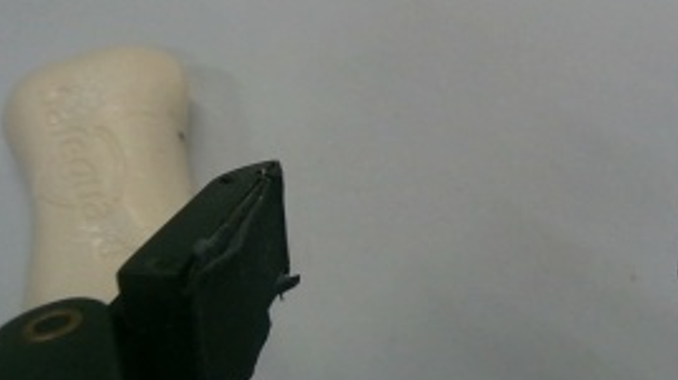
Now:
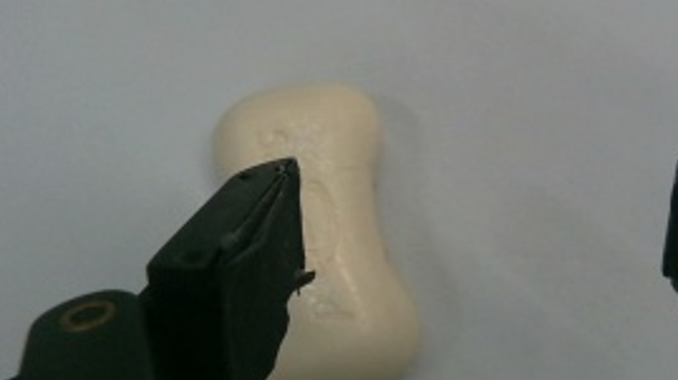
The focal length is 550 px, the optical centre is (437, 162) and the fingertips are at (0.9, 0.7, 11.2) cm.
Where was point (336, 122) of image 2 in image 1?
[127, 71]
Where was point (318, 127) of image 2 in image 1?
[106, 76]
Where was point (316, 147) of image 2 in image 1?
[102, 95]
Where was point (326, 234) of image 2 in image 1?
[113, 176]
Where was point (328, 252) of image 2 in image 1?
[116, 193]
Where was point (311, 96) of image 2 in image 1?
[100, 53]
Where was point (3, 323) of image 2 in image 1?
out of view
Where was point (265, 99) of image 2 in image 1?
[52, 62]
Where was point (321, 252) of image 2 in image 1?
[107, 194]
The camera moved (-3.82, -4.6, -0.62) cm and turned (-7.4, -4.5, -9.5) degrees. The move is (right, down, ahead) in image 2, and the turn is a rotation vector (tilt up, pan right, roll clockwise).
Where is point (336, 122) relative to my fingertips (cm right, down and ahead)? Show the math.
Same point in image 1: (127, 71)
Lens distortion: small
Without the rotation = (127, 71) rotated by (7.4, 4.5, 9.5) degrees = (196, -46)
Shift in y = -46 - 122 = -168 px
Pixels from centre = -46 - 162 = -208 px
Depth = (focal length × move down - pixels from centre × move ahead) / shift = (550 × (-4.6) - (-208) × (-0.62)) / (-168) = (-2530 - 128.96) / (-168) = -2658.96 / (-168) = 15.8 cm
Right of the camera = (x - centre x) × depth / focal length = (336 - 437) × 15.8 / 550 = -2.9 cm
Down from the camera = (y - centre y) × depth / focal length = (122 - 162) × 15.8 / 550 = -1.1 cm
Offset = (right, down, depth) - fingertips = (-2.9, -1.1, 15.8) - (0.9, 0.7, 11.2) = (-3.8, -1.8, 4.6) cm
Is that point where the fingertips would close? no
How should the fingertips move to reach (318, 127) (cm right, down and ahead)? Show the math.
Same point in image 1: (106, 76)
Lens distortion: small
Without the rotation = (106, 76) rotated by (7.4, 4.5, 9.5) degrees = (176, -43)
Shift in y = -43 - 127 = -170 px
Pixels from centre = -43 - 162 = -205 px
Depth = (focal length × move down - pixels from centre × move ahead) / shift = (550 × (-4.6) - (-205) × (-0.62)) / (-170) = (-2530 - 127.1) / (-170) = -2657.1 / (-170) = 15.6 cm
Right of the camera = (x - centre x) × depth / focal length = (318 - 437) × 15.6 / 550 = -3.4 cm
Down from the camera = (y - centre y) × depth / focal length = (127 - 162) × 15.6 / 550 = -1.0 cm
Offset = (right, down, depth) - fingertips = (-3.4, -1.0, 15.6) - (0.9, 0.7, 11.2) = (-4.3, -1.7, 4.4) cm
Is that point where the fingertips would close? no
